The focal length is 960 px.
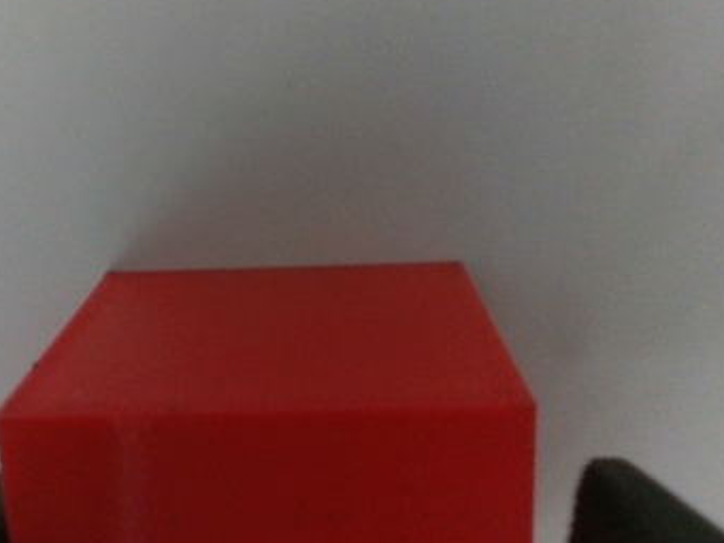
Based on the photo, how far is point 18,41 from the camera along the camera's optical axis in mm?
127

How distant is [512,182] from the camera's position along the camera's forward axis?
0.137 meters

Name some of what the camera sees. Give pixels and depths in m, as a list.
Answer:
- red cube (265, 465): 0.093 m

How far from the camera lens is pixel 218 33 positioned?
0.128 metres

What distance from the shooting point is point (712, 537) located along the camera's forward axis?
99mm

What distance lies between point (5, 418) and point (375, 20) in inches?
2.80

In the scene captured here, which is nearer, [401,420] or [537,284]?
[401,420]

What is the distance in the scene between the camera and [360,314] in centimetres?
11.9

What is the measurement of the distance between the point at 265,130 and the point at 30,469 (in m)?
0.060

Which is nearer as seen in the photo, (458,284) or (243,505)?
(243,505)

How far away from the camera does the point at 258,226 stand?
0.137 meters

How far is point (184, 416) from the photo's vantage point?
3.58 inches

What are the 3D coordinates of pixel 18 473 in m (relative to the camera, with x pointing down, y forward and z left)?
(0.020, 0.092, 0.034)

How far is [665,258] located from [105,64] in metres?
0.083

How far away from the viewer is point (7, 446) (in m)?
0.091

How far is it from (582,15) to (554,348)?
0.047 metres

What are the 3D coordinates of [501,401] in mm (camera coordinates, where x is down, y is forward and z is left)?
(13, 95, -13)
